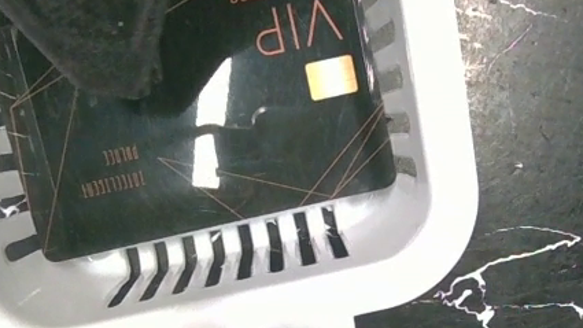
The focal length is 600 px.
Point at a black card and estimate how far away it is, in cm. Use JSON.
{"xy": [251, 139], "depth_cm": 13.6}
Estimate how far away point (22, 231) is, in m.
0.128
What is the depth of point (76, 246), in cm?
13.6
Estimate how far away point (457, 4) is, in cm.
14.7
